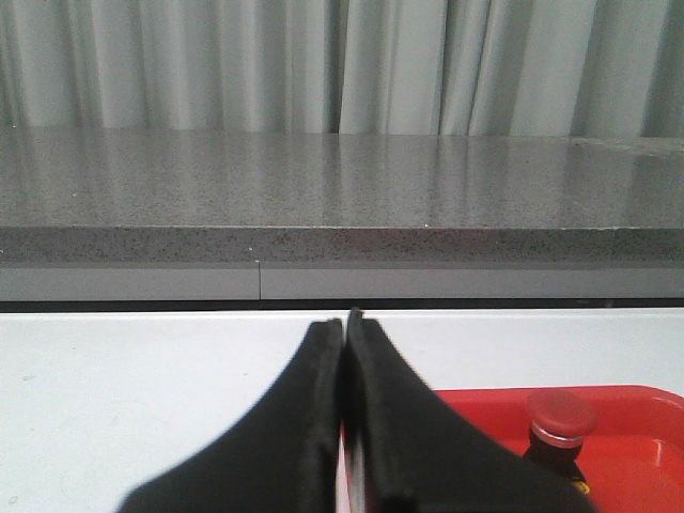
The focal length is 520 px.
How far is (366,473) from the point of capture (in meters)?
0.07

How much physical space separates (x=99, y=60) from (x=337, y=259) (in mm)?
825

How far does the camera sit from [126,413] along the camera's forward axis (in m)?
0.41

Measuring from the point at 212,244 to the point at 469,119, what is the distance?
33.61 inches

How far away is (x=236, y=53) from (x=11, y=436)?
3.065 feet

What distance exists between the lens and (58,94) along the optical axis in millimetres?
1122

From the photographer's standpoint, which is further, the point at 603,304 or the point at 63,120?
the point at 63,120

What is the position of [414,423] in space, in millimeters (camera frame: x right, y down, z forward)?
(10, 26, 72)

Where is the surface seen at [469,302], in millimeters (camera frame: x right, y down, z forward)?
(145, 80, 599)

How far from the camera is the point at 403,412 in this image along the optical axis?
75 millimetres

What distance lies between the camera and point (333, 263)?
56.0 centimetres

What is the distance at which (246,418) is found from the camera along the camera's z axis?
0.07 meters

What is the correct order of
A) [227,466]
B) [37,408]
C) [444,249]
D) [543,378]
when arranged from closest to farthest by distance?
1. [227,466]
2. [37,408]
3. [543,378]
4. [444,249]

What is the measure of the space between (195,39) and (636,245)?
95.5 centimetres

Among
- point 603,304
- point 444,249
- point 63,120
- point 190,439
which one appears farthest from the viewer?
point 63,120

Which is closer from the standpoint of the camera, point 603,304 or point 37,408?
point 37,408

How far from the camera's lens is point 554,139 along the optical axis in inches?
44.85

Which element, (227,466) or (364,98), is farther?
(364,98)

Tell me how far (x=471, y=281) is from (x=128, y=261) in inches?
14.59

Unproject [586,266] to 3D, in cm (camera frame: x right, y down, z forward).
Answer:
(27.0, 3.8, 58.6)

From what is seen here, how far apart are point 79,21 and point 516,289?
1.02 metres

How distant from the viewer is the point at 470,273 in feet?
1.92

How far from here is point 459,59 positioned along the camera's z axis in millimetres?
1171
